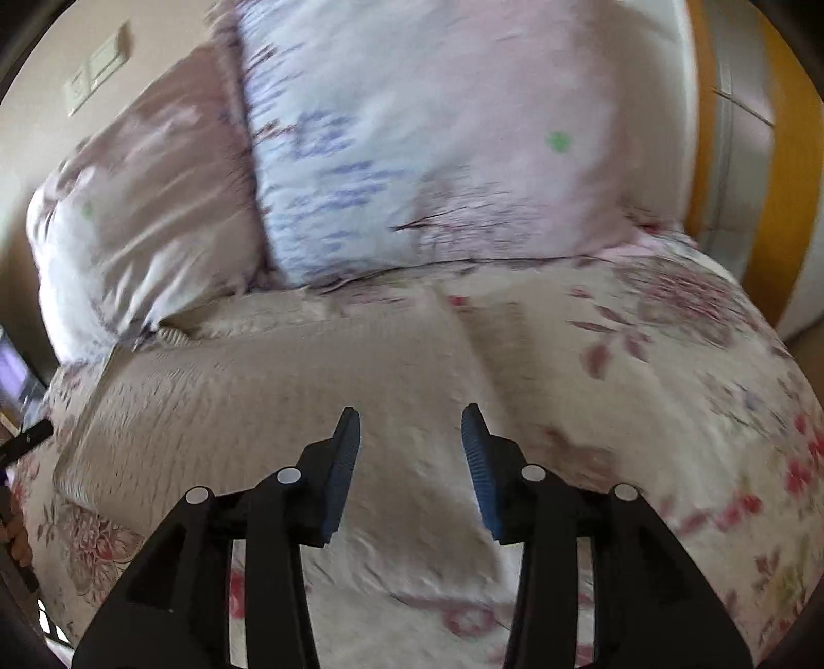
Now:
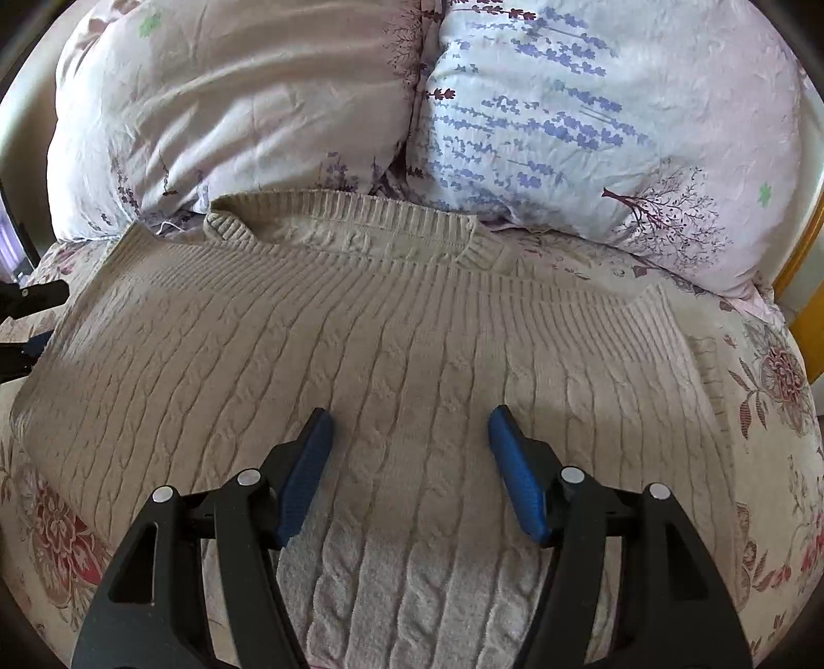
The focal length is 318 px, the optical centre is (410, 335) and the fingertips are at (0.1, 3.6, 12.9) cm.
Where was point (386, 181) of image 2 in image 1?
[258, 279]
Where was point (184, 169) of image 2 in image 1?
[138, 303]
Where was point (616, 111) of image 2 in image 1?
[370, 166]
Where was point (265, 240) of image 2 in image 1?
[195, 338]
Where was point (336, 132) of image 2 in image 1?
[213, 260]
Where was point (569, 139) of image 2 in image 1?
[347, 205]
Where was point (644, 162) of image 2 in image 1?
[411, 190]
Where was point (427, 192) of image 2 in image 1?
[282, 278]
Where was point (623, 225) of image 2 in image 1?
[423, 245]
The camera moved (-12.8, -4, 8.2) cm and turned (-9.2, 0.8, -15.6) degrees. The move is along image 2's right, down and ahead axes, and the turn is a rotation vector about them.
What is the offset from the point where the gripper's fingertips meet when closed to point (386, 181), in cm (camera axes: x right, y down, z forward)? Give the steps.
Match in image 1: (258, 279)
Lens distortion: too large to triangulate
Estimated depth ≈ 22.1 cm
Right of the camera ≈ -1.9 cm
Down from the camera ≈ -11.6 cm
Offset = (right, down, depth) − fingertips = (-1.9, -11.6, 22.1) − (0.1, 3.6, 12.9) = (-2.0, -15.2, 9.2) cm
Between the fingers? no
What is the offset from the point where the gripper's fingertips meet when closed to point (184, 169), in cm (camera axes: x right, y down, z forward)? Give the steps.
Match in image 1: (138, 303)
Lens distortion: too large to triangulate
Estimated depth ≈ 17.0 cm
Right of the camera ≈ -17.1 cm
Down from the camera ≈ -12.6 cm
Offset = (right, down, depth) − fingertips = (-17.1, -12.6, 17.0) − (0.1, 3.6, 12.9) = (-17.2, -16.2, 4.1) cm
Between the fingers? no
